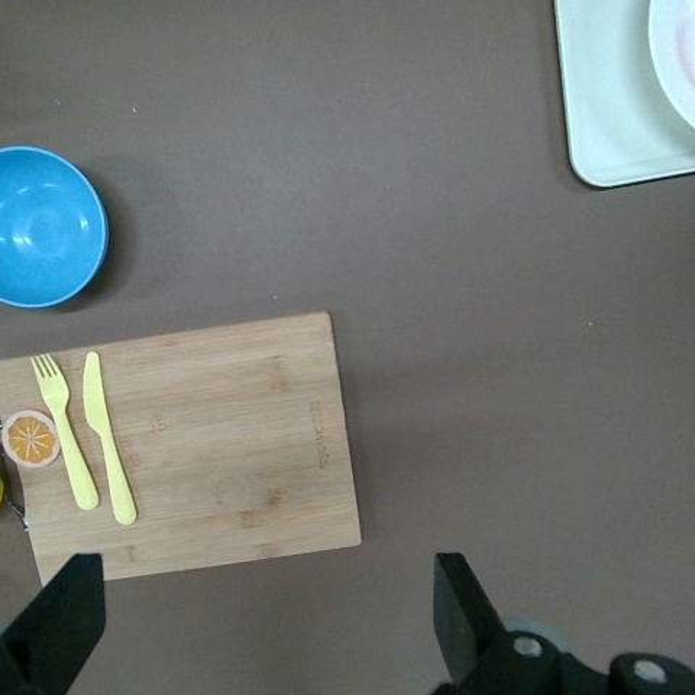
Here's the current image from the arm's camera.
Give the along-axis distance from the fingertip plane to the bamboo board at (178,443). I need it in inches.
Around 14.9 inches to go.
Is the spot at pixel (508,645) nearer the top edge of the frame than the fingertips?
No.
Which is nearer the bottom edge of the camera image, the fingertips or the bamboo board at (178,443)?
The fingertips are nearer the bottom of the camera image than the bamboo board at (178,443).
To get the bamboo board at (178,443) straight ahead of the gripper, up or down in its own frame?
It's down.
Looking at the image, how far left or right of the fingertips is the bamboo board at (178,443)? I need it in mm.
It comes to 114 millimeters left.
